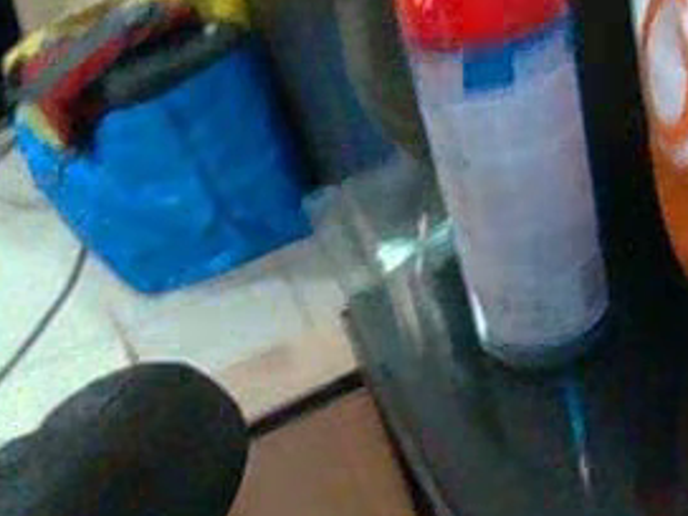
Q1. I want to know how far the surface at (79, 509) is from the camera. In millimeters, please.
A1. 74 mm

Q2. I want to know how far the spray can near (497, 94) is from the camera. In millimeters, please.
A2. 355 mm

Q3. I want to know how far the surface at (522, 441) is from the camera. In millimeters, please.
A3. 412 mm

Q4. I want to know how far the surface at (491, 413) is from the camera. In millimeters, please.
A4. 428 mm

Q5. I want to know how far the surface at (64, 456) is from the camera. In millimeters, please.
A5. 79 mm

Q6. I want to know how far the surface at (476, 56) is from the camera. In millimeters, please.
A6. 348 mm

